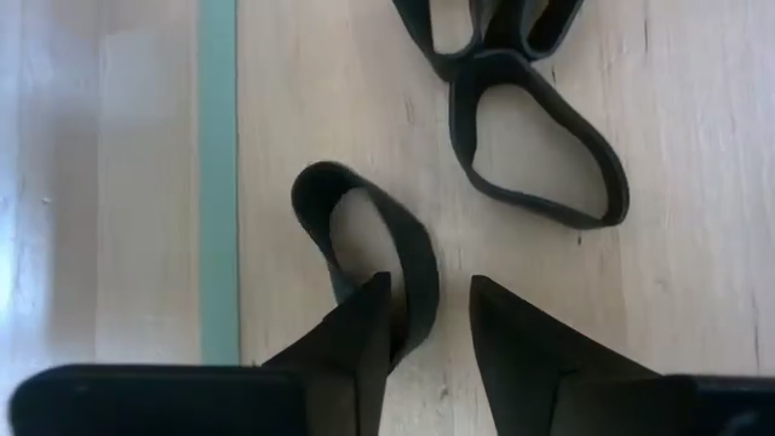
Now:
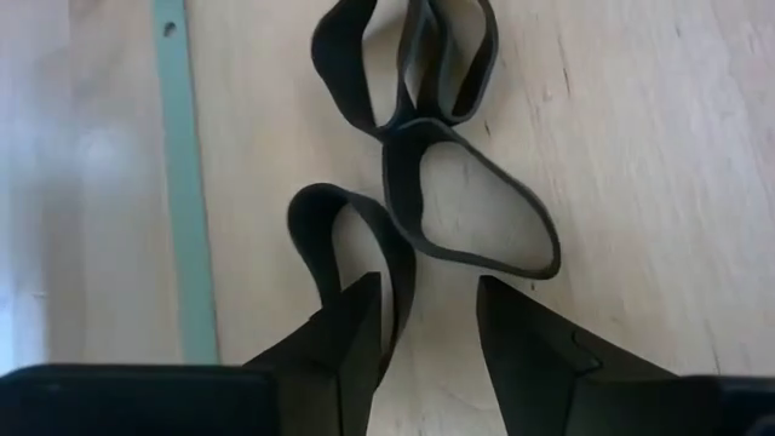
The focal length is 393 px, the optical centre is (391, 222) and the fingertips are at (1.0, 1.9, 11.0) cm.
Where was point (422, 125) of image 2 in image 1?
[500, 56]
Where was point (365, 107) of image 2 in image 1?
[428, 38]
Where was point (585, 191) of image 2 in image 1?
[648, 150]
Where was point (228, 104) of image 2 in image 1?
[273, 40]
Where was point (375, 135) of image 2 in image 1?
[442, 68]
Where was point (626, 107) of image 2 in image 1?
[702, 71]
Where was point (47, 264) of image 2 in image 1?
[58, 183]
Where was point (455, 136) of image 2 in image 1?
[533, 73]
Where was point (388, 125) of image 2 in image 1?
[464, 51]
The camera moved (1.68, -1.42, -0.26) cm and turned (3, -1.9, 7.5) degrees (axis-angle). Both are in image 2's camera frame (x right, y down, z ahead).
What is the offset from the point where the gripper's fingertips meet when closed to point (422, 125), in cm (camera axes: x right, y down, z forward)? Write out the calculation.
Match in image 1: (500, 56)
Lens distortion: small
Without the rotation = (500, 56) rotated by (-3, 1.9, -7.5) degrees = (491, 65)
Shift in x = 491 - 422 = 69 px
Pixels from centre = 491 - 391 = 100 px
Depth = (focal length * move right - pixels from centre * move ahead) / shift = (393 * 1.68 - 100 * (-0.26)) / 69 = (660.24 - (-26)) / 69 = 686.24 / 69 = 9.9 cm
Right of the camera = (x - centre x) * depth / focal length = (422 - 391) * 9.9 / 393 = 0.8 cm
Down from the camera = (y - centre y) * depth / focal length = (125 - 222) * 9.9 / 393 = -2.4 cm
Offset = (right, down, depth) - fingertips = (0.8, -2.4, 9.9) - (1.0, 1.9, 11.0) = (-0.2, -4.3, -1.1) cm
Is that point where the fingertips would close? no
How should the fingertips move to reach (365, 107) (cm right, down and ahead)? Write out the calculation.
Match in image 1: (428, 38)
Lens distortion: small
Without the rotation = (428, 38) rotated by (-3, 1.9, -7.5) degrees = (418, 58)
Shift in x = 418 - 365 = 53 px
Pixels from centre = 418 - 391 = 27 px
Depth = (focal length * move right - pixels from centre * move ahead) / shift = (393 * 1.68 - 27 * (-0.26)) / 53 = (660.24 - (-7.02)) / 53 = 667.26 / 53 = 12.6 cm
Right of the camera = (x - centre x) * depth / focal length = (365 - 391) * 12.6 / 393 = -0.8 cm
Down from the camera = (y - centre y) * depth / focal length = (107 - 222) * 12.6 / 393 = -3.7 cm
Offset = (right, down, depth) - fingertips = (-0.8, -3.7, 12.6) - (1.0, 1.9, 11.0) = (-1.8, -5.6, 1.6) cm
Is that point where the fingertips would close? no
